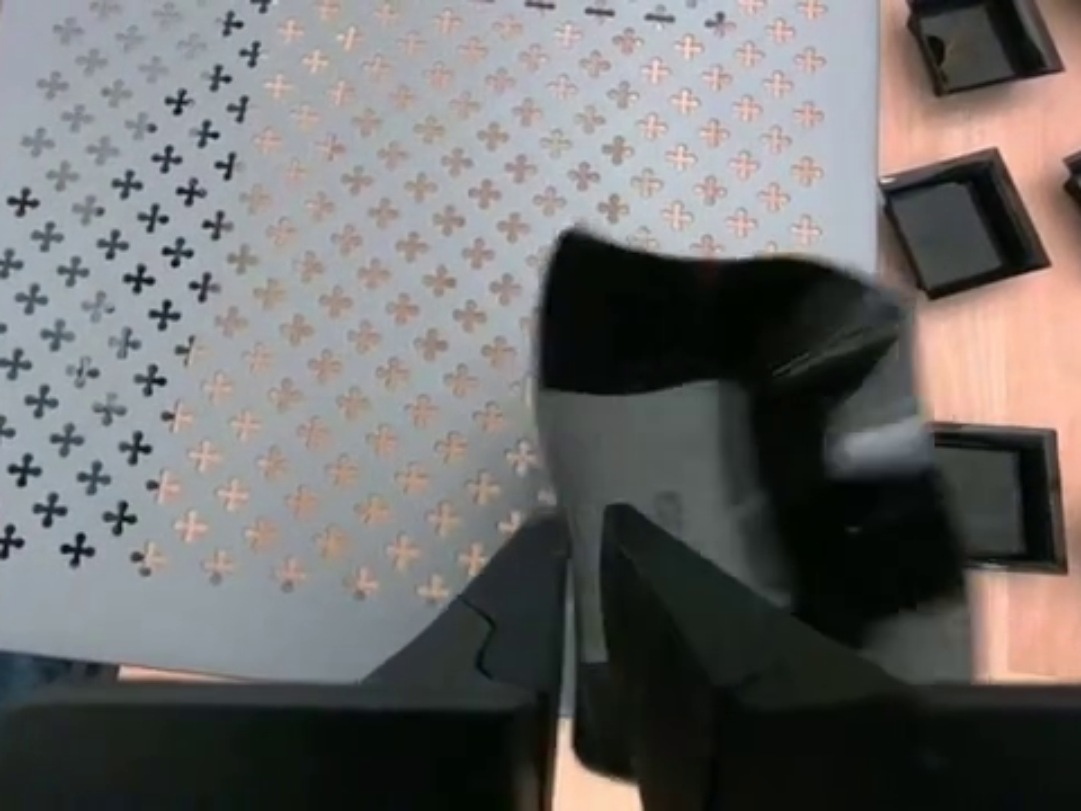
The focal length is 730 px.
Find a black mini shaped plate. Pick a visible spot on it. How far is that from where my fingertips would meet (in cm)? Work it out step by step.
Where the fingertips would meet: at (576, 534), depth: about 10.9 cm
Black mini shaped plate: at (956, 210), depth: about 34.4 cm
Forward = object depth - fingertip depth = 34.4 - 10.9 = 23.5 cm
Right of the fingertips: about 20.4 cm
Down from the fingertips: about -11.4 cm
Straight-line distance = sqrt(forward^2 + right^2 + down^2) = sqrt(23.5^2 + 20.4^2 + (-11.4)^2) = 33.1 cm
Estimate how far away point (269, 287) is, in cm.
17.5
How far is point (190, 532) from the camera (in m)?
0.165
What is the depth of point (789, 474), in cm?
13.3
